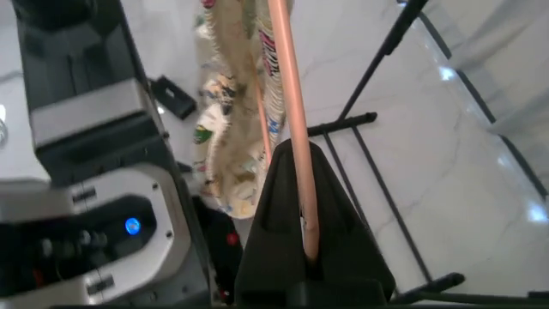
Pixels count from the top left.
Query: Straight-line distance, the spot at pixel (416, 249) to the spot at pixel (416, 136)?
Options: 82 inches | 20 inches | 51 inches | 32 inches
Result: 20 inches
Query: Compare the spot at pixel (510, 293) with the spot at pixel (526, 143): which one is closer to the camera?
Options: the spot at pixel (526, 143) | the spot at pixel (510, 293)
Result: the spot at pixel (510, 293)
Query: Who's closer to the camera, the spot at pixel (100, 245) or the spot at pixel (318, 133)?
Options: the spot at pixel (100, 245) | the spot at pixel (318, 133)
Result: the spot at pixel (100, 245)
Query: How far off is the spot at pixel (416, 136) from whoever took this picture?
Options: 96 inches | 50 inches
Result: 50 inches
Query: Identify whichever of the spot at pixel (416, 249) and the spot at pixel (473, 30) lies farther from the camera.
Options: the spot at pixel (473, 30) | the spot at pixel (416, 249)
Result: the spot at pixel (473, 30)
Query: Distance, the spot at pixel (510, 293) to the spot at pixel (473, 30)?
Options: 27 inches | 138 inches | 80 inches | 47 inches
Result: 47 inches
